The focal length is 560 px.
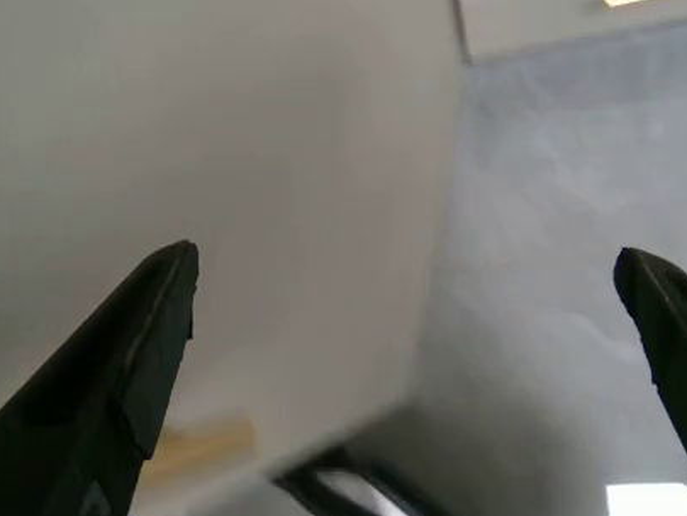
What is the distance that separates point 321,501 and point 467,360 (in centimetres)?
28.9

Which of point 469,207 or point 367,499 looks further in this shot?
point 469,207

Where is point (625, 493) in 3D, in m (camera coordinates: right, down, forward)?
(0.334, 0.278, 0.634)

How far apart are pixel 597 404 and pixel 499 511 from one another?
180 mm

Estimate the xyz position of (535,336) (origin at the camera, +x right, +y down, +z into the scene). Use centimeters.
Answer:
(24.1, 9.9, 68.7)

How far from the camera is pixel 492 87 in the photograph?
2.467 feet

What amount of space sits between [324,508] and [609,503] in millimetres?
365

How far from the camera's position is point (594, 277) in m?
0.674

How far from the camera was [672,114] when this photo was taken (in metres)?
0.681

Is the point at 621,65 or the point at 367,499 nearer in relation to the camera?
the point at 367,499

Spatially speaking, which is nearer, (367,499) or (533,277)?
(367,499)

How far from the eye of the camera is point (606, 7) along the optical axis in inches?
22.17

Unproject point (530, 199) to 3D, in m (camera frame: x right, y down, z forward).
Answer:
(0.242, -0.076, 0.716)

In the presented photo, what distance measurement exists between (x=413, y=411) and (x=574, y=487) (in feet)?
0.703

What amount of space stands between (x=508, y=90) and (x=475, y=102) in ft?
0.146

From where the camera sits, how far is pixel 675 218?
0.659 m

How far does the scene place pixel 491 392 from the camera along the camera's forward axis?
2.282 feet

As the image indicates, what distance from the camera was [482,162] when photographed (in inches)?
29.23

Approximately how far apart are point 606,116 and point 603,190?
98 mm

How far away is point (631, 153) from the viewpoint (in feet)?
2.255

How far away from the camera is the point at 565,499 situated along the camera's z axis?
652 millimetres
